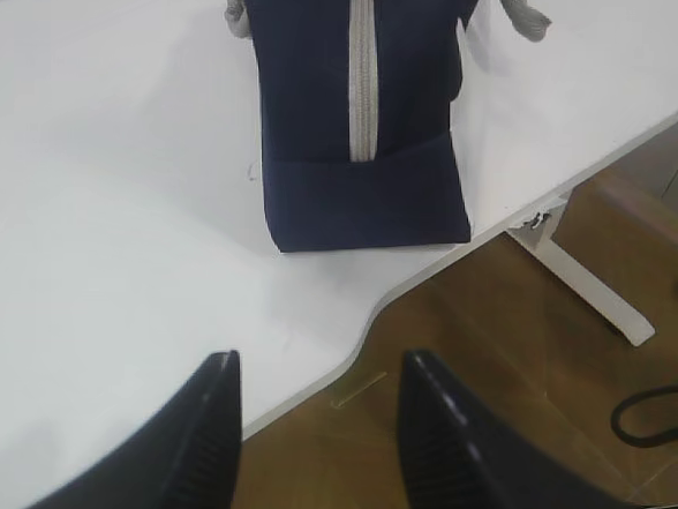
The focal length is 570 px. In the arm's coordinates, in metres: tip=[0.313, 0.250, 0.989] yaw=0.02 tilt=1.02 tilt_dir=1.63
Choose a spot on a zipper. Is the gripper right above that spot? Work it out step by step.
Zipper: at (363, 50)
Spot straight below the gripper: below the picture
Error right in the picture ~ 0.020 m
Error up in the picture ~ 0.194 m
Picture right, in the arm's axes = (cos(yaw), sin(yaw)) = (cos(0.02), sin(0.02)) = (1.000, 0.020)
Picture up, in the arm's axes = (-sin(yaw), cos(yaw)) = (-0.020, 1.000)
Move = error right * picture right + error up * picture up = 0.020 * (1.000, 0.020) + 0.194 * (-0.020, 1.000) = (0.016, 0.194) m
New position = tip + move = (0.313, 0.250) + (0.016, 0.194) = (0.329, 0.444) m
Length of the move = sqrt(0.016**2 + 0.194**2) = 0.195 m
Lined up (within 0.02 m)? 0.195 >= 0.02, so no
